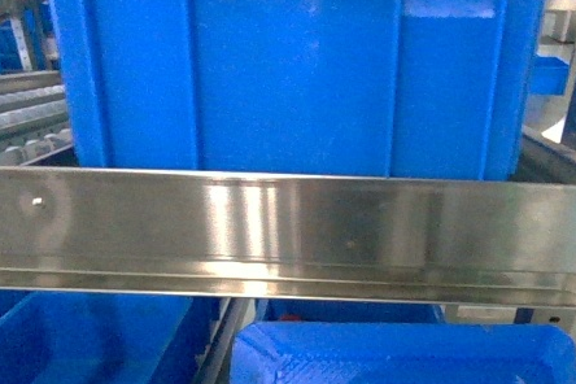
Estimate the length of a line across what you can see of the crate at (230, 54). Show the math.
Real size ≈ 31.0 cm
Endpoints: (61, 54), (533, 54)
Size in the image = 533 - 61 = 472 px
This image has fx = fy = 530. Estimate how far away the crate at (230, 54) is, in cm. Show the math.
Distance from the camera = focal length * real size / size in the image = 530 * 31.0 / 472 = 34.8 cm
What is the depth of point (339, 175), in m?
0.364
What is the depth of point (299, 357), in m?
0.068
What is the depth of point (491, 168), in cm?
37.6
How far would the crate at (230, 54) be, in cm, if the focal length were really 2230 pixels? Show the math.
Distance from the camera = focal length * real size / size in the image = 2230 * 31.0 / 472 = 146.5 cm
